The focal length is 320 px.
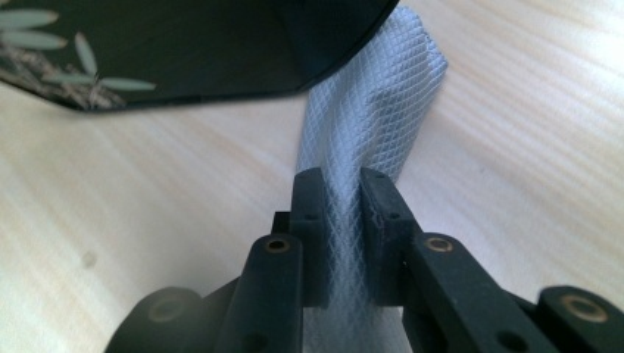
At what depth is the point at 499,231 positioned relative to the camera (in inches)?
4.76

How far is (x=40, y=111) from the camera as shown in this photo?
14.8cm

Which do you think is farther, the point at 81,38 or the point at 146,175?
the point at 146,175

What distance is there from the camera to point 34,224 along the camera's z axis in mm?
132

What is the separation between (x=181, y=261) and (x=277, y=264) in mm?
77

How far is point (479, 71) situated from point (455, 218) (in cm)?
6.8

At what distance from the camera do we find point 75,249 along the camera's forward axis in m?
0.128

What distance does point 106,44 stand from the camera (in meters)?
0.111

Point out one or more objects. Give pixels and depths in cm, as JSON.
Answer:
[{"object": "white cloth", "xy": [368, 124], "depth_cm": 9.7}]

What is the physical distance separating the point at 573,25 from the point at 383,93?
4.69 inches

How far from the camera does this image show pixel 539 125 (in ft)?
0.436

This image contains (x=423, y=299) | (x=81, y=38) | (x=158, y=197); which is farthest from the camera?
(x=158, y=197)

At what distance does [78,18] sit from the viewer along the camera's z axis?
4.03 inches

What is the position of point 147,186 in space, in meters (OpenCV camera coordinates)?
(-0.069, 0.004, 0.134)

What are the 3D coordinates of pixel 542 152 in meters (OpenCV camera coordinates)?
(0.094, -0.010, 0.129)

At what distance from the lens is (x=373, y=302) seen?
0.082 meters

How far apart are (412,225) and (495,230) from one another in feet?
0.222

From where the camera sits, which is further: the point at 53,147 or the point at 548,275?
the point at 53,147
